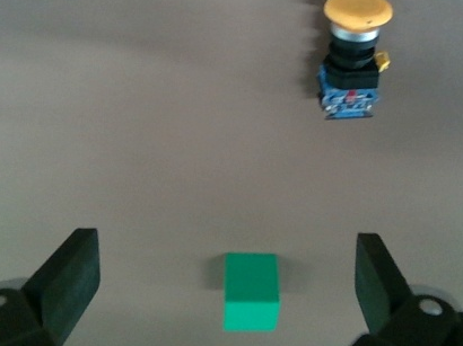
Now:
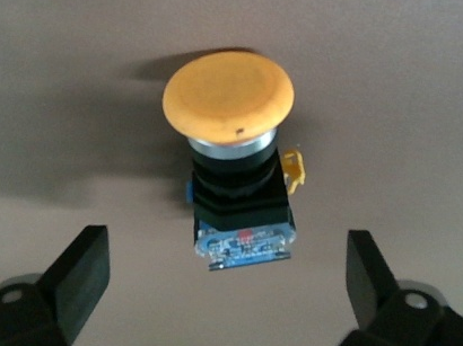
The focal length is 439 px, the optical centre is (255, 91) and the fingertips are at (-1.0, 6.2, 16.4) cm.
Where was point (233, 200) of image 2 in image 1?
[349, 70]
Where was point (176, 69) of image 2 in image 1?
out of view
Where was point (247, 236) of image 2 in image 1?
[352, 95]
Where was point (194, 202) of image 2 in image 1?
[325, 72]
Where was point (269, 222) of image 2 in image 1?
[366, 87]
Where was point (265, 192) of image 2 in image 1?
[367, 67]
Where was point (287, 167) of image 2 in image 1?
[378, 60]
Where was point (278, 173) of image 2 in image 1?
[373, 61]
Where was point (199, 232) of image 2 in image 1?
[325, 91]
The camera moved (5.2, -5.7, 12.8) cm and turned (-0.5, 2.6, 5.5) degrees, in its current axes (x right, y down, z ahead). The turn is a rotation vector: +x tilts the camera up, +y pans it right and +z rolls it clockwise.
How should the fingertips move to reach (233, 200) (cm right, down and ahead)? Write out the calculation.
Match in image 1: (349, 70)
Lens distortion: small
With the camera's turn undone = (349, 70) rotated by (0.5, -2.6, -5.5) degrees = (326, 58)
Shift in y = 58 - 200 = -142 px
Pixels from centre = 58 - 91 = -33 px
Depth = (focal length × move down - pixels from centre × move ahead) / shift = (439 × (-5.7) - (-33) × 12.8) / (-142) = (-2502.3 - (-422.4)) / (-142) = -2079.9 / (-142) = 14.6 cm
Right of the camera = (x - centre x) × depth / focal length = (233 - 255) × 14.6 / 439 = -0.7 cm
Down from the camera = (y - centre y) × depth / focal length = (200 - 91) × 14.6 / 439 = 3.6 cm
From the fingertips = (right, down, depth) - fingertips = (-0.7, 3.6, 14.6) - (-1.0, 6.2, 16.4) = (0.3, -2.6, -1.8) cm
Would the fingertips close on that exact spot? no
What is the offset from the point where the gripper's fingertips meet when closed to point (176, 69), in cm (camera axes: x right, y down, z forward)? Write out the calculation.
Match in image 1: out of view, so can't triangulate
Depth by eye ≈ 14.7 cm
Right of the camera = (x - centre x) × depth / focal length = (176 - 255) × 14.7 / 439 = -2.6 cm
Down from the camera = (y - centre y) × depth / focal length = (69 - 91) × 14.7 / 439 = -0.7 cm
From the fingertips = (right, down, depth) - fingertips = (-2.6, -0.7, 14.7) - (-1.0, 6.2, 16.4) = (-1.6, -6.9, -1.7) cm
Would the fingertips close on that exact spot? no
